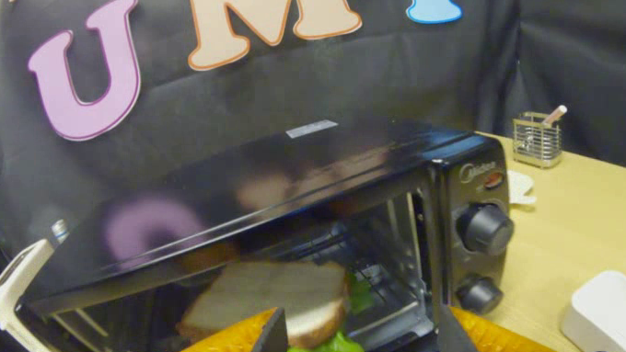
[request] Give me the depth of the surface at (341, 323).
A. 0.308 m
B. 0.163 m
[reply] B
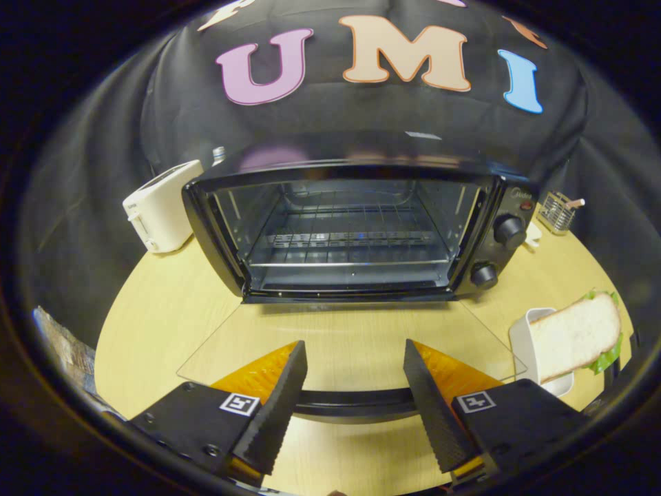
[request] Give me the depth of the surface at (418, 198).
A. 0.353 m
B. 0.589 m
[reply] A
